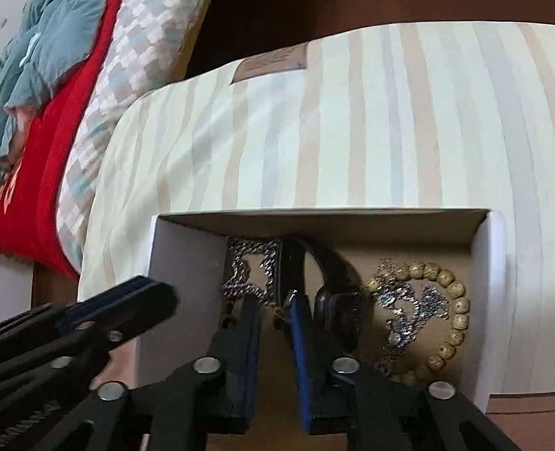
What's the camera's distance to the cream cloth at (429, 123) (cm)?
Maybe 17.8 centimeters.
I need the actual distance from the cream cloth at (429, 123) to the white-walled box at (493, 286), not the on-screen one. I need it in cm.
I'd say 12.8 centimeters.
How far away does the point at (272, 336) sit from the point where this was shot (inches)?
Roughly 7.9 inches.
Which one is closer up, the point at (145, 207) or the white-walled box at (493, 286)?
Should be the white-walled box at (493, 286).
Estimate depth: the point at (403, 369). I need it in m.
I'd say 0.154 meters.
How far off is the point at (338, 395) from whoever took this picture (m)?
Somewhere near 0.074 meters.
